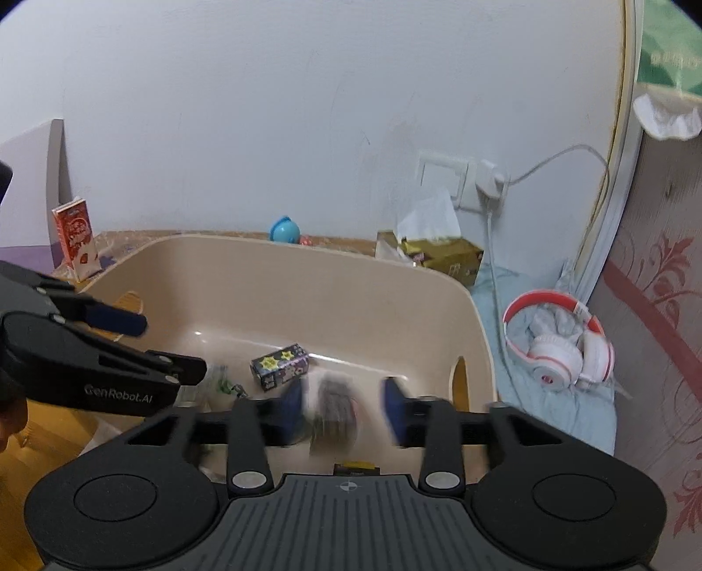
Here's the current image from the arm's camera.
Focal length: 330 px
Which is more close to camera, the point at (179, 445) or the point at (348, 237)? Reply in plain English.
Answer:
Of the point at (179, 445) and the point at (348, 237), the lower depth value goes to the point at (179, 445).
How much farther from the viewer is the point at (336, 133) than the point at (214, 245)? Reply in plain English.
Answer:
Taking the point at (214, 245) as the reference, the point at (336, 133) is farther away by 0.205m.
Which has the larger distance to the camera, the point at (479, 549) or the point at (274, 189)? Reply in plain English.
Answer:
Seen from the camera, of the point at (479, 549) and the point at (274, 189) the further one is the point at (274, 189).
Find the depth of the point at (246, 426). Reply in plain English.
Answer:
From the viewpoint of this photo, the point at (246, 426) is 0.078m away.
